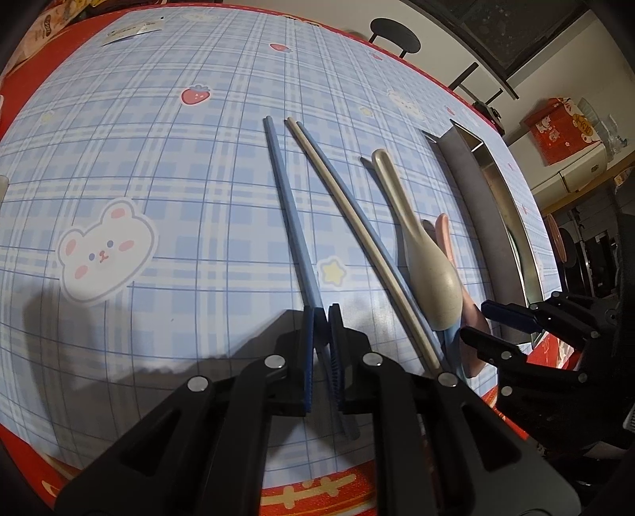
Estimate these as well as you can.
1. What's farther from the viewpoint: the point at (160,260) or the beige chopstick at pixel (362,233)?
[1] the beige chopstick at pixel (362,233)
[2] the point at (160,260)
[1]
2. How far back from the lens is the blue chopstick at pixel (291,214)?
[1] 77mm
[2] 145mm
[2]
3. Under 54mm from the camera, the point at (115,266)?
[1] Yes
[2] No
[2]
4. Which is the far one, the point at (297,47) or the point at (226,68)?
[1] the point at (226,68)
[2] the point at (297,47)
[2]
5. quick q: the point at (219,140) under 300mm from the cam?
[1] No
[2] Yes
[2]
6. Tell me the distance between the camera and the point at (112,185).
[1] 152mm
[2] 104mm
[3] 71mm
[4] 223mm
[2]
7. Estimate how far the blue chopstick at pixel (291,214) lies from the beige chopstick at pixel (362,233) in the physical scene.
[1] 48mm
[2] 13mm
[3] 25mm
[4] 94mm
[1]
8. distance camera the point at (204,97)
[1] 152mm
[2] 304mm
[1]
